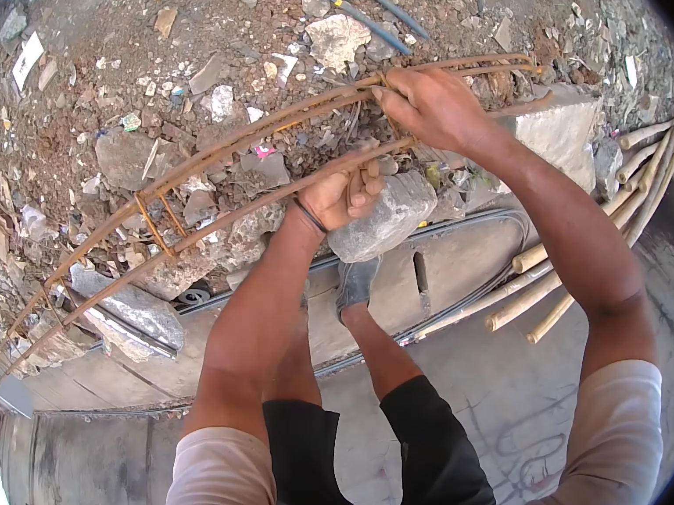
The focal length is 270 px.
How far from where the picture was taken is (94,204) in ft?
0.948

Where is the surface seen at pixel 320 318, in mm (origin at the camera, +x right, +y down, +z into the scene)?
(-48, 200, 799)

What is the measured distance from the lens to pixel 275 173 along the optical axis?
361mm

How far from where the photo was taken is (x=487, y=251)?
2.668ft

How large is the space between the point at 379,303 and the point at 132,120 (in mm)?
797

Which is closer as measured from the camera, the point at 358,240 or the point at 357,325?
the point at 358,240

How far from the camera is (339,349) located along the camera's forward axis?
37.31 inches

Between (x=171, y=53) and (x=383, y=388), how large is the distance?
671 mm

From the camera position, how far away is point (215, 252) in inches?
18.16

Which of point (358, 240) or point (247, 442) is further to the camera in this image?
point (358, 240)

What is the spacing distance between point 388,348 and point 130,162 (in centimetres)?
58.4

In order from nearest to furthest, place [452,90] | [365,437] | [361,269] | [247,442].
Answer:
[247,442]
[452,90]
[361,269]
[365,437]

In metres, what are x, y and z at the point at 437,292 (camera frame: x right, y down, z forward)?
(0.349, 0.138, 0.882)

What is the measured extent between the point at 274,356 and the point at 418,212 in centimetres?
31.5

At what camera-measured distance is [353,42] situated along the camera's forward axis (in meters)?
0.237

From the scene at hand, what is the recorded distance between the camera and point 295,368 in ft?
1.558

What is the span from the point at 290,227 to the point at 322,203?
4.9 cm

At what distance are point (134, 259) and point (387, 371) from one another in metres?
0.554

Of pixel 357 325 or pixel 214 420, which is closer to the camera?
pixel 214 420

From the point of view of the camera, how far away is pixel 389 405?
0.496 metres

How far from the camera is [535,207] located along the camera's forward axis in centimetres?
20.3

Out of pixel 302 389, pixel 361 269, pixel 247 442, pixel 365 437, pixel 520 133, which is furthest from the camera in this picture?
pixel 365 437

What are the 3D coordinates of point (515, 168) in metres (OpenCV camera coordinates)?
(0.165, -0.077, 0.200)
